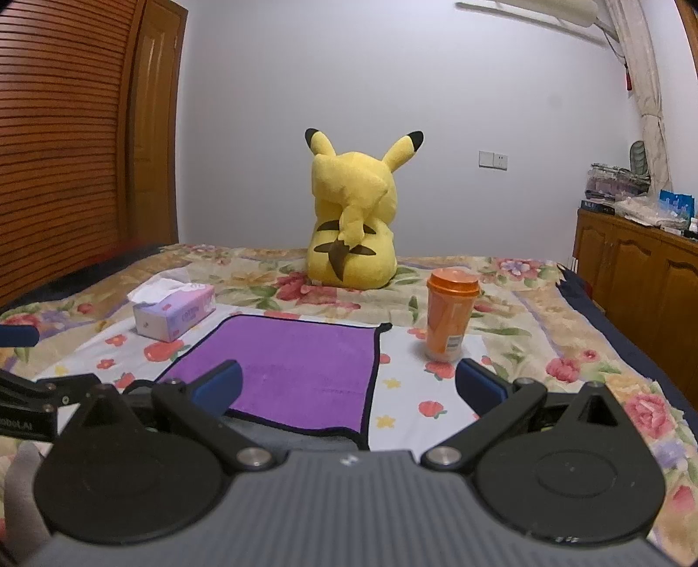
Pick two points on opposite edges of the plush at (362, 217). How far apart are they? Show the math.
True size ≈ 35.8 cm
Edges: (360, 289), (364, 154)
Apparent size = √((364 - 360)² + (289 - 154)²) = 135 px
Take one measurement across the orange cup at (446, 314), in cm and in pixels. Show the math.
True size ≈ 6.6 cm
Edges: (427, 314), (470, 315)
Apparent size = √((470 - 427)² + (315 - 314)²) = 43 px
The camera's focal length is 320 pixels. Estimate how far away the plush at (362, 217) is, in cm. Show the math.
Depth = focal length · true size / apparent size = 320 · 35.8 / 135 = 84.9 cm
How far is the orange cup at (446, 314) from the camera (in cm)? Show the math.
Depth = focal length · true size / apparent size = 320 · 6.6 / 43 = 49.1 cm
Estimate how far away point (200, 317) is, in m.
0.583
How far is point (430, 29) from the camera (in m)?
1.383
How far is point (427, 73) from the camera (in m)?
1.487
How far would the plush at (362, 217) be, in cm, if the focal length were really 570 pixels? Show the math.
Depth = focal length · true size / apparent size = 570 · 35.8 / 135 = 151.2 cm
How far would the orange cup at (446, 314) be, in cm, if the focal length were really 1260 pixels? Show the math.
Depth = focal length · true size / apparent size = 1260 · 6.6 / 43 = 193.4 cm
